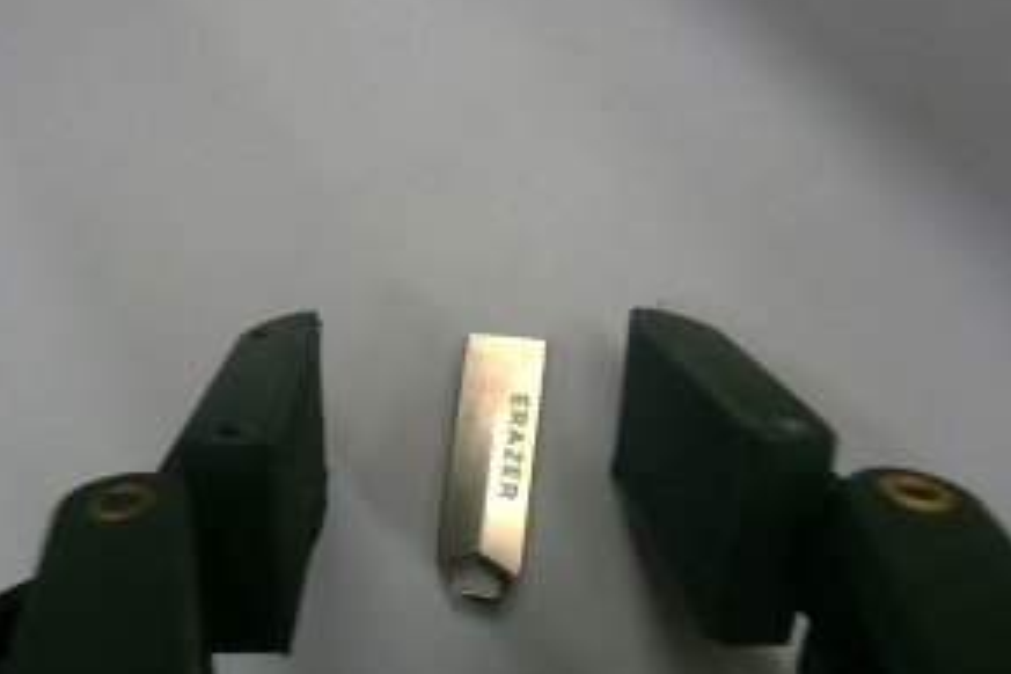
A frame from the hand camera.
Prompt: need width of the small metal USB stick
Response: 12 mm

Prompt: Guess how far the small metal USB stick is from the lens.
Options: 180 mm | 107 mm
Response: 107 mm

Prompt: What's the real length of the small metal USB stick, longest dimension?
Options: 21 mm | 38 mm | 68 mm
Response: 38 mm

